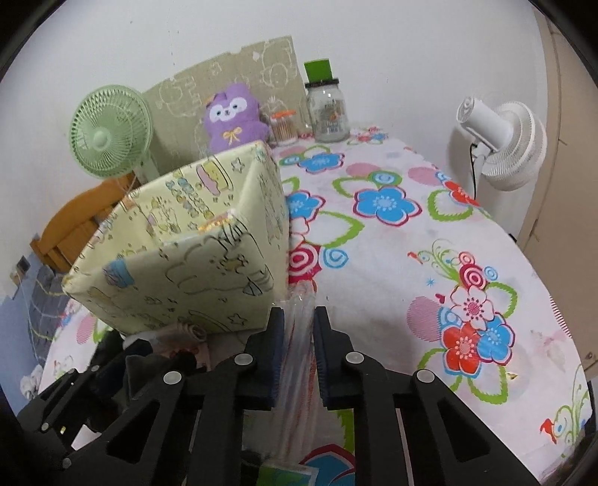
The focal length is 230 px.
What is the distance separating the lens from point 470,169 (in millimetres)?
485

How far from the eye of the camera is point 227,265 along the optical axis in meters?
0.118

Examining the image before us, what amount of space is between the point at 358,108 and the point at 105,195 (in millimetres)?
829

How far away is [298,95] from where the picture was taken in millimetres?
484

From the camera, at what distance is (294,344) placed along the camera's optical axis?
0.109 m

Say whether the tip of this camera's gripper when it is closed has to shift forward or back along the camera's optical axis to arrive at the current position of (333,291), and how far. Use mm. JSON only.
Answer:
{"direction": "forward", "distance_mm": 56}

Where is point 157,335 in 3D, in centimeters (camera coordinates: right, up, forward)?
(-11.4, -6.5, 15.5)

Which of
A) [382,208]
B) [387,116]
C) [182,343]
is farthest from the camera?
[387,116]

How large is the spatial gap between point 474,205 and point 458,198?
2.4 cm

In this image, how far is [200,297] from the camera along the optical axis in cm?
13.6

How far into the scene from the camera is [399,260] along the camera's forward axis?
0.191 m

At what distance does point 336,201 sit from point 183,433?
272 millimetres

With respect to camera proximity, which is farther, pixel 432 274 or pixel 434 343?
pixel 432 274

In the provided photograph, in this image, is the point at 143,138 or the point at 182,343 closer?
the point at 182,343

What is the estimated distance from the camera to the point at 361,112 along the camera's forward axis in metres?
0.517

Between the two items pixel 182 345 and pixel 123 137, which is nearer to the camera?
pixel 182 345

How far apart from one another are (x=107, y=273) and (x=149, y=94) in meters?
0.607

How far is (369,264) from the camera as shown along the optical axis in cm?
19.6

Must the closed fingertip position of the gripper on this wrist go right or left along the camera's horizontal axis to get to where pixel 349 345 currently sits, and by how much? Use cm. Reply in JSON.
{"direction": "right", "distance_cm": 2.0}

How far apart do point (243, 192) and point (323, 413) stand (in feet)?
0.475

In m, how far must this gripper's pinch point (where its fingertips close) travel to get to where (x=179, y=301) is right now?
0.081

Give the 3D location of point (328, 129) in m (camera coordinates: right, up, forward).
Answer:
(0.065, 0.263, 0.425)

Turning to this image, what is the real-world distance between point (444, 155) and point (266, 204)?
73.6 centimetres

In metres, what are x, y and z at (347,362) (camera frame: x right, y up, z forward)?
(0.018, -0.038, 0.074)

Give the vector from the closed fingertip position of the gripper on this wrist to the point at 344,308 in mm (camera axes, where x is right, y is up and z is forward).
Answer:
(35, -4, 42)

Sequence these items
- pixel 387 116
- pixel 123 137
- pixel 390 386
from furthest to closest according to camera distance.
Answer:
pixel 387 116, pixel 123 137, pixel 390 386

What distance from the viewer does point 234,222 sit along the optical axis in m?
0.108
